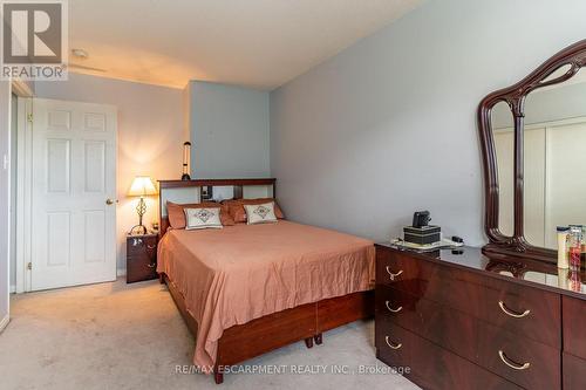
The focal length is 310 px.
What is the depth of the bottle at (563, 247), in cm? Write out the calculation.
Endpoints: (562, 226), (562, 269)
Real span ≈ 20.2 cm
Span in the image = 269 - 226 = 43 px
Depth = focal length · real span / span in the image = 310 · 20.2 / 43 = 145.6 cm
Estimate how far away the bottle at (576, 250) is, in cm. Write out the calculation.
Endpoints: (577, 224), (577, 269)
Real span ≈ 20.6 cm
Span in the image = 269 - 224 = 45 px
Depth = focal length · real span / span in the image = 310 · 20.6 / 45 = 141.9 cm
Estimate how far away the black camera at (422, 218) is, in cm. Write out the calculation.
Endpoints: (412, 218), (431, 218)
Real span ≈ 12.5 cm
Span in the image = 431 - 412 = 19 px
Depth = focal length · real span / span in the image = 310 · 12.5 / 19 = 203.9 cm
